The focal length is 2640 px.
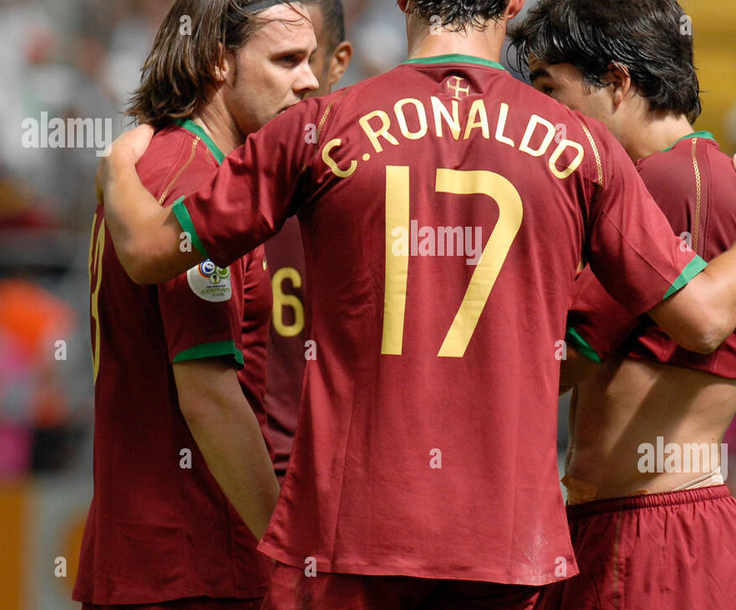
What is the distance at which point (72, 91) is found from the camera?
706 inches

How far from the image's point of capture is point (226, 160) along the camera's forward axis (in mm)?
4819

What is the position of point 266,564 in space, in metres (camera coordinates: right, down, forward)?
(-0.22, 0.55, 5.62)

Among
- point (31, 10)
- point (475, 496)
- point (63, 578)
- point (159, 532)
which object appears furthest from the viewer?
point (31, 10)

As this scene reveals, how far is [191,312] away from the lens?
5234 millimetres

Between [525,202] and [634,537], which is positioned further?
[634,537]

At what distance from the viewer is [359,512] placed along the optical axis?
4.61 metres

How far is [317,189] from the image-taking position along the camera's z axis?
4.72m

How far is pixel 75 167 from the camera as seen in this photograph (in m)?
16.7

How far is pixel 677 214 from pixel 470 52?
966 mm

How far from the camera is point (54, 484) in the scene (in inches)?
554

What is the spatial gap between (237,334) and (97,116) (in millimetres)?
12309

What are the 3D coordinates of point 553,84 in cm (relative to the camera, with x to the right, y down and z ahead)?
(43, -51, 609)

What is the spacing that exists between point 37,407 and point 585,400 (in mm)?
8832

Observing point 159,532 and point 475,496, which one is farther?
point 159,532

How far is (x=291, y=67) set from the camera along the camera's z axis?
608 centimetres

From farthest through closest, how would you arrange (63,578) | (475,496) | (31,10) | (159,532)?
1. (31,10)
2. (63,578)
3. (159,532)
4. (475,496)

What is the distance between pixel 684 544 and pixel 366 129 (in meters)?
1.51

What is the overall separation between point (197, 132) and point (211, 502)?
81cm

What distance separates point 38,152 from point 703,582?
38.9ft

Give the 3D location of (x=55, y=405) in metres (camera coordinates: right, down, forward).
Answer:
(-1.70, 0.55, 14.42)

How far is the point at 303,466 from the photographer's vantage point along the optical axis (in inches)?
187
